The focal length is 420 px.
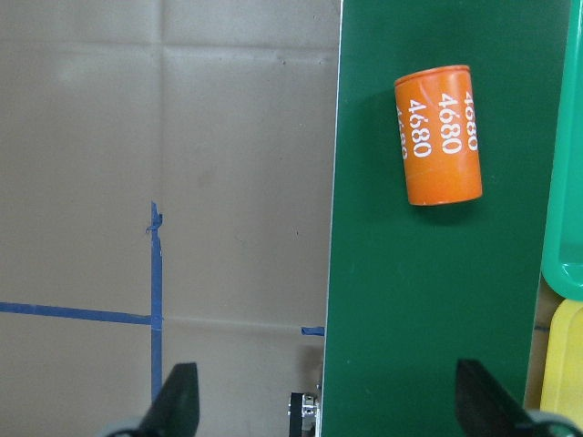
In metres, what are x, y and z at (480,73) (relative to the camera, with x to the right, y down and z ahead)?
(0.123, -0.095, 0.281)

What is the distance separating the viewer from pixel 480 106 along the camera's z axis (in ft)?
0.931

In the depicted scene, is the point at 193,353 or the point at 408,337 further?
the point at 193,353

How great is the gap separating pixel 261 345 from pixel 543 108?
301mm

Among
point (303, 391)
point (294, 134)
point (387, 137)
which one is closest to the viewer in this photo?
point (387, 137)

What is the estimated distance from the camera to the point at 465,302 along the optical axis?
30.3cm

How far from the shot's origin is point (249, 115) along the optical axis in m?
0.369

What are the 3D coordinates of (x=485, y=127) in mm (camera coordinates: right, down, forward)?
(128, -60, 285)

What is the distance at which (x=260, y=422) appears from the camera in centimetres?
40.8

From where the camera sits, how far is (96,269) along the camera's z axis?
39.9 cm

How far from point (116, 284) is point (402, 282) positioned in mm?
266

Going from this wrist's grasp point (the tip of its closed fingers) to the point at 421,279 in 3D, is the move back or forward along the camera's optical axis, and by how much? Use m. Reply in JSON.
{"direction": "forward", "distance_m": 0.144}

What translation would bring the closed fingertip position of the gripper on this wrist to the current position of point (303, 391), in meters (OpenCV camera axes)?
(-0.004, 0.108, 0.240)

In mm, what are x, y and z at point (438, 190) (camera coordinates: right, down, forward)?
(92, -16, 272)

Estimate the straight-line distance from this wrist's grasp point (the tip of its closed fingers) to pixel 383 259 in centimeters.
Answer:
15.5

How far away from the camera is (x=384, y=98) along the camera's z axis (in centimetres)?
28.8

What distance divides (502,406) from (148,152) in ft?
1.132

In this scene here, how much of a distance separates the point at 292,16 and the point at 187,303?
0.274 meters

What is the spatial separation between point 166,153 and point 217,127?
0.052m

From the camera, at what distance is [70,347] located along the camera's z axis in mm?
412

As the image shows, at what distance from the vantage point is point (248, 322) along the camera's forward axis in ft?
1.296

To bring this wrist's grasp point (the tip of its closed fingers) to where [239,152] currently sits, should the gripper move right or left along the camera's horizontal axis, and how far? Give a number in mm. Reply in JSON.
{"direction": "left", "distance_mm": 62}

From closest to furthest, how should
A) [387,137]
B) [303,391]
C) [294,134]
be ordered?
[387,137] → [294,134] → [303,391]

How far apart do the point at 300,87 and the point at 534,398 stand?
344 mm

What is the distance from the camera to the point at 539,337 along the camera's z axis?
37.1cm

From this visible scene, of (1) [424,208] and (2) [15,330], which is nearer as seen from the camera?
(1) [424,208]
